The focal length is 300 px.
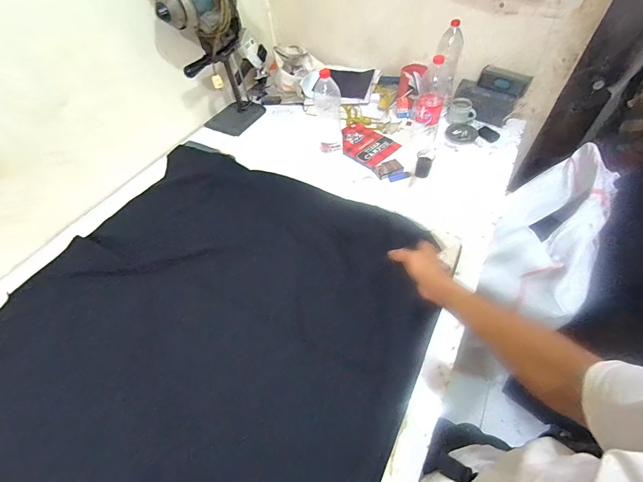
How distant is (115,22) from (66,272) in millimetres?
762

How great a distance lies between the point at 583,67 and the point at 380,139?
1758 mm

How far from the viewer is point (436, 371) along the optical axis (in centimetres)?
65.8

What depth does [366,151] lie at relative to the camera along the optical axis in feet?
3.706

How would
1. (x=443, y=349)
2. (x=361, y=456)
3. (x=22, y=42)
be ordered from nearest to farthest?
(x=361, y=456) < (x=443, y=349) < (x=22, y=42)

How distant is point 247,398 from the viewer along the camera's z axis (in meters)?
0.658

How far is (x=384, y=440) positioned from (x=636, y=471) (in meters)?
0.460

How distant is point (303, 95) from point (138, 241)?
0.893 m

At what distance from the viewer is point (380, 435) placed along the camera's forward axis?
0.591m

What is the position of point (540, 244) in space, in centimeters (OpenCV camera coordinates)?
(79.9, 1.3, 106.3)

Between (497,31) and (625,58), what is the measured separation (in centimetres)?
158.4

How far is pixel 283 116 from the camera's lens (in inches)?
52.81

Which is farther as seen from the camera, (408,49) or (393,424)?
(408,49)

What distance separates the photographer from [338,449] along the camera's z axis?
58.5 cm

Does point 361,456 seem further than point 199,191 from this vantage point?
No

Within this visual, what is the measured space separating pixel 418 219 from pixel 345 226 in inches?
13.71

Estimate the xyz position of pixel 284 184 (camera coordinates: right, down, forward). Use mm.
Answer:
(-111, -173, 937)

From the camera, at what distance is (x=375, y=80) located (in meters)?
1.363

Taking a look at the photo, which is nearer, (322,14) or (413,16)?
(413,16)

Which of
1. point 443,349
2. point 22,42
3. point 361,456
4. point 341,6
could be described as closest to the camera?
point 361,456

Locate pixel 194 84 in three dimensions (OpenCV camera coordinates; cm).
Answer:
(-49.8, -61.5, 123.4)

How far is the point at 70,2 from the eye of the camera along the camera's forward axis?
2.839 feet

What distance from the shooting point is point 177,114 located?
120.8 cm
